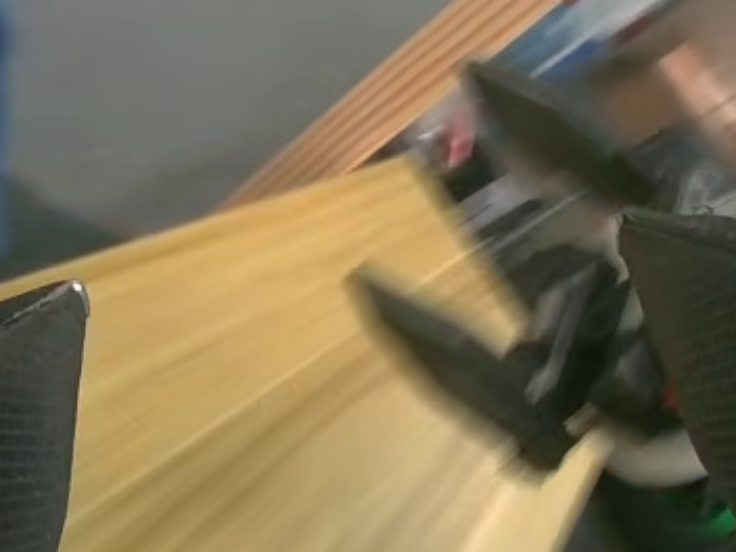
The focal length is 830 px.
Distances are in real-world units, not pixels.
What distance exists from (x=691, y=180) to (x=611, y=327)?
1.88 inches

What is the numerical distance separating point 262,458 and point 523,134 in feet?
0.686

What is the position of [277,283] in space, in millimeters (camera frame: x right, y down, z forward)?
(-51, 4, 449)

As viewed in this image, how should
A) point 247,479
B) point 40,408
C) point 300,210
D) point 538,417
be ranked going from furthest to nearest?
1. point 300,210
2. point 247,479
3. point 538,417
4. point 40,408

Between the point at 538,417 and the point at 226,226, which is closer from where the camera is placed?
the point at 538,417

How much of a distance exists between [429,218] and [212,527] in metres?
0.358

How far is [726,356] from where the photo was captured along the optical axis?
89 millimetres

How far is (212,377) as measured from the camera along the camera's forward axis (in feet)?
1.260

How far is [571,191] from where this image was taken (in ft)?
0.813

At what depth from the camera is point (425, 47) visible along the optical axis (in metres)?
0.558

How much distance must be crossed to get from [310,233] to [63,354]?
408mm

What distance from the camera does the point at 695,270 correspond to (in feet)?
0.309

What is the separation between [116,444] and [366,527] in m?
0.142

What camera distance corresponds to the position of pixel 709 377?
94 mm

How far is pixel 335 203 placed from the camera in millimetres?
555

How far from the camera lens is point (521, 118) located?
23.9 centimetres

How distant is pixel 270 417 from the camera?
400 mm

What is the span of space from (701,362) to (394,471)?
1.192 ft

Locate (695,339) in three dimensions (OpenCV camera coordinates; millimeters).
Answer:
(36, 7, 97)

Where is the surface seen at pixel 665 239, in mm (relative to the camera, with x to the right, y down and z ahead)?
(35, -4, 102)

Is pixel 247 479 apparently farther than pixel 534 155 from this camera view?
Yes

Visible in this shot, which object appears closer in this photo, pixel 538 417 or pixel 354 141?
pixel 538 417

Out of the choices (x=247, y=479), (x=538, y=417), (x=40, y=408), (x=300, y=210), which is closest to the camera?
(x=40, y=408)
